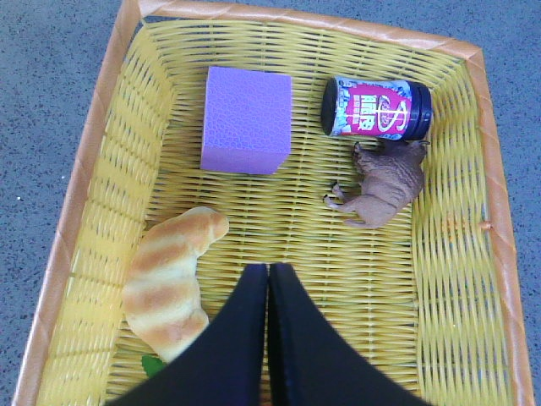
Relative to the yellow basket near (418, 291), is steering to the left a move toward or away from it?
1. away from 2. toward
1.
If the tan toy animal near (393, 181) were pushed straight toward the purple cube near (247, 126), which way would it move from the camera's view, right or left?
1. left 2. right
1.
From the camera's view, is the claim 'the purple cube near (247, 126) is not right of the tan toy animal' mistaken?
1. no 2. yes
1.
